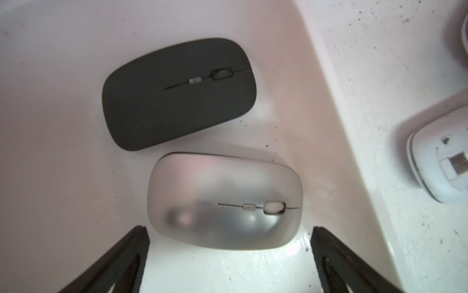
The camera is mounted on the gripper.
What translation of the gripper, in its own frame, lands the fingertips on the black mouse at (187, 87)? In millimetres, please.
The fingertips will meet the black mouse at (187, 87) after a gripper-frame move of 32 mm left, 70 mm up and 52 mm forward.
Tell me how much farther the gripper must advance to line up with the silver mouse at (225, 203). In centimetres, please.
1.6 cm in the pointing direction.
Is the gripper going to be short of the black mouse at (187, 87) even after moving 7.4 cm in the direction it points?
No
